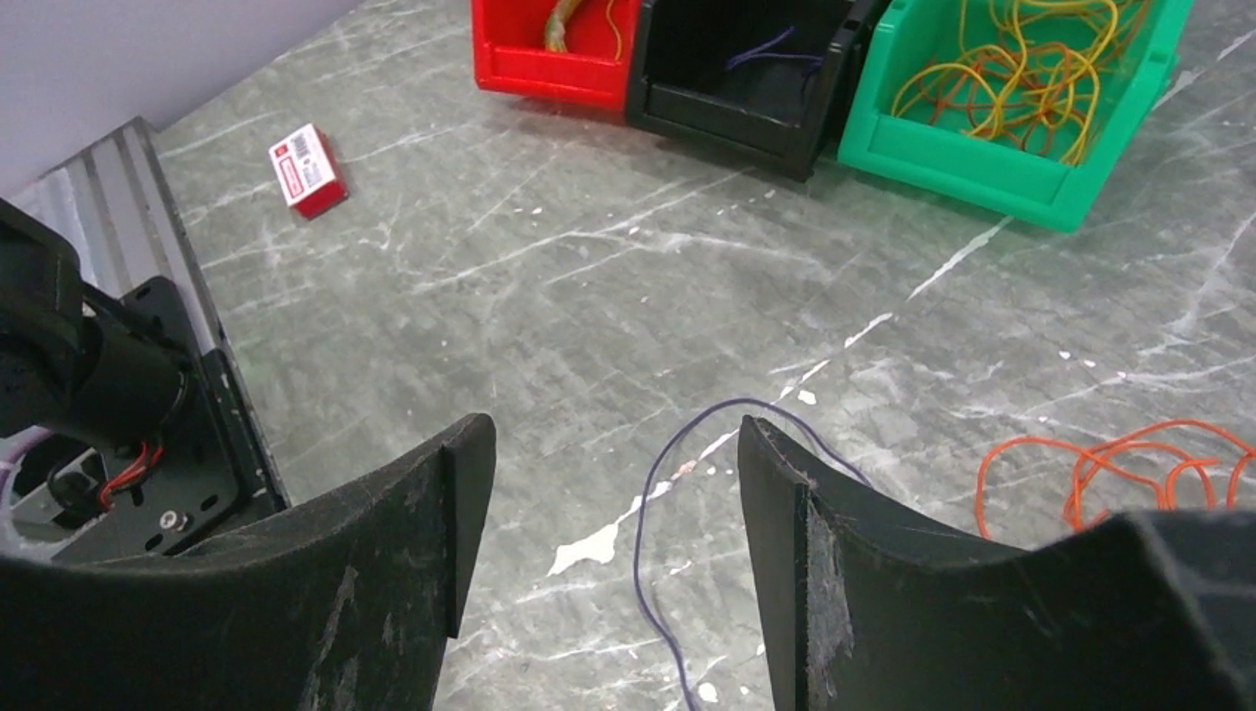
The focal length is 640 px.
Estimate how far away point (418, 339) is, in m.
0.384
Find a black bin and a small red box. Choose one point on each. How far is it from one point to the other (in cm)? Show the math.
Black bin: pixel (747, 65), depth ~ 42.4 cm
Small red box: pixel (307, 169), depth ~ 44.7 cm
Difference in the image plane ~ 31.0 cm
Depth difference = 44.7 - 42.4 = 2.3 cm
Distance = sqrt(difference in the image plane**2 + depth difference**2) = sqrt(31.0**2 + 2.3**2) = 31.1 cm
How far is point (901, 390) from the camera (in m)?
0.312
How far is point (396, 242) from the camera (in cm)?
42.2
